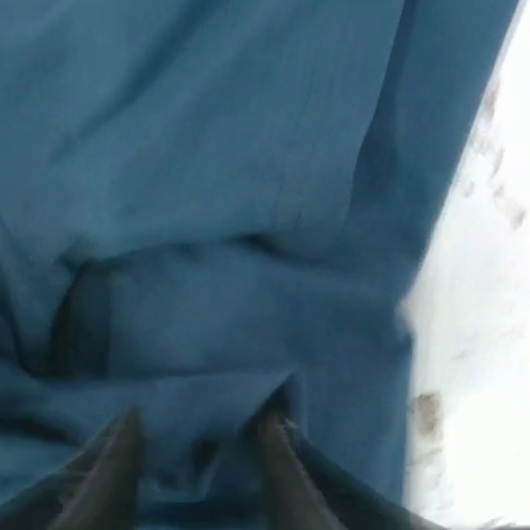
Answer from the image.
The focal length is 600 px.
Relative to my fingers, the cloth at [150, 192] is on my left.
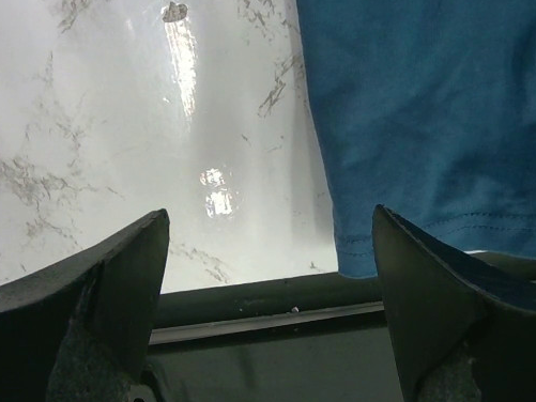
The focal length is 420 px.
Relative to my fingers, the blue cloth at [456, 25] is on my right.
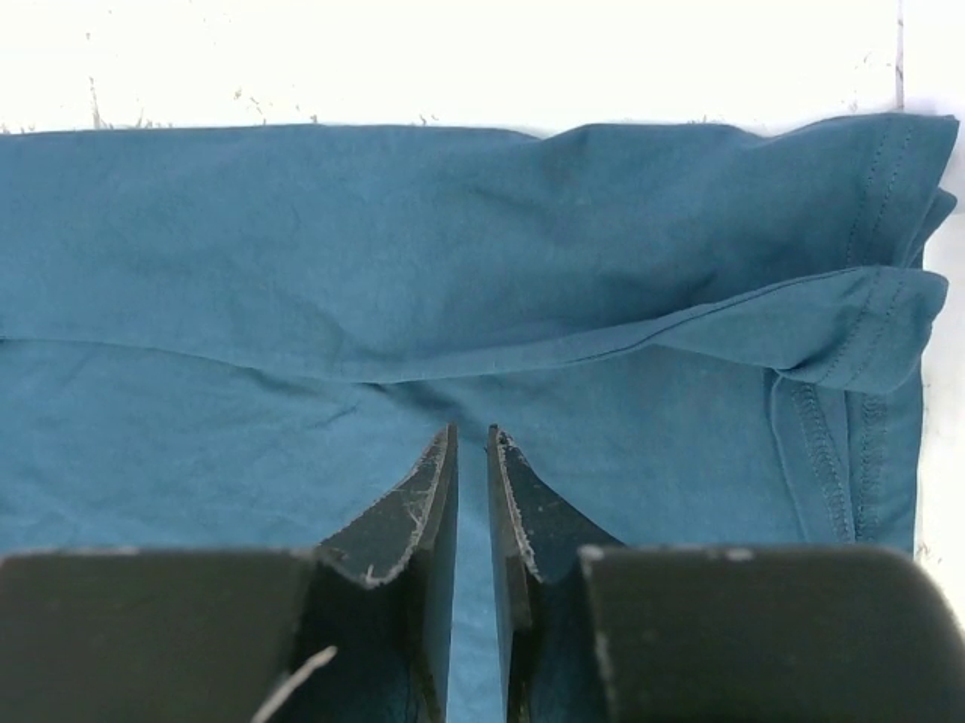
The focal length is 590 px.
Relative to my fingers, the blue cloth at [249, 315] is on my left.
